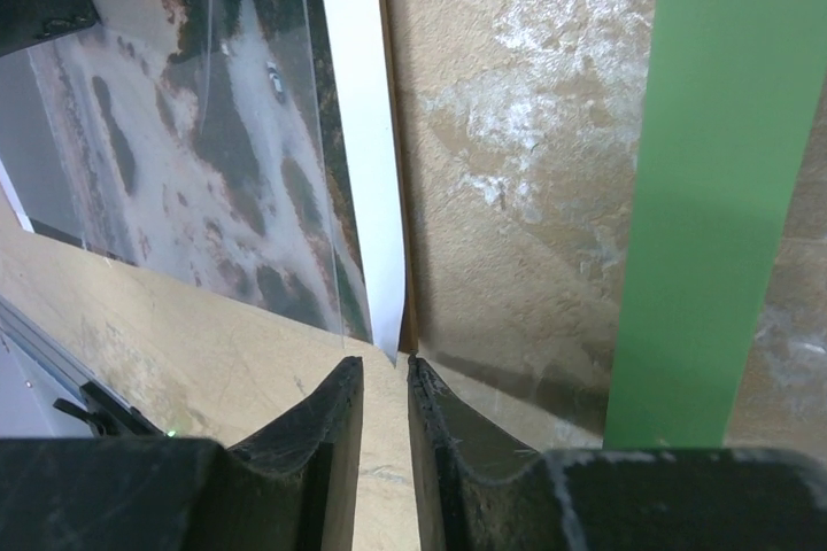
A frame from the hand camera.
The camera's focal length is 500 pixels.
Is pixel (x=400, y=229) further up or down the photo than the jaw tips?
up
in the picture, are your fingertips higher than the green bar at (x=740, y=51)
no
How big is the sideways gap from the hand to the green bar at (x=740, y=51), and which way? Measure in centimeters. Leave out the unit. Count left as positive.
-4.8
